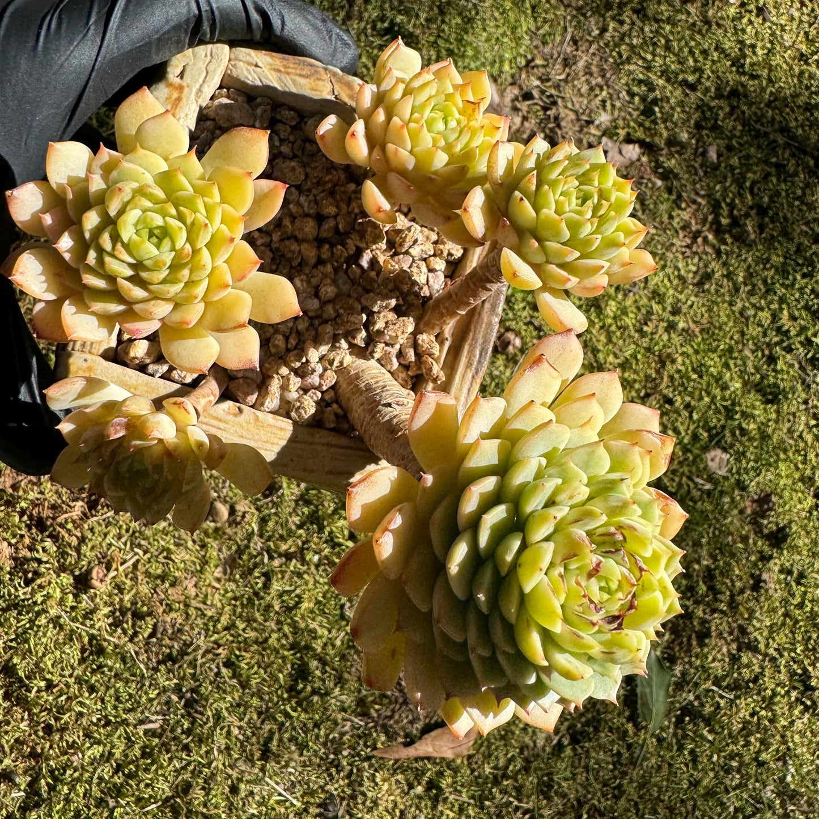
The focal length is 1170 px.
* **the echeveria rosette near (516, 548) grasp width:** 3.6 inches.
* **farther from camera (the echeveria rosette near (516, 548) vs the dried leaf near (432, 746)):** The dried leaf.
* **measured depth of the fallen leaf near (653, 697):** 18.3 inches.
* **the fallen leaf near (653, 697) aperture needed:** 0.5 inches.
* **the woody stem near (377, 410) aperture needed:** 0.7 inches.
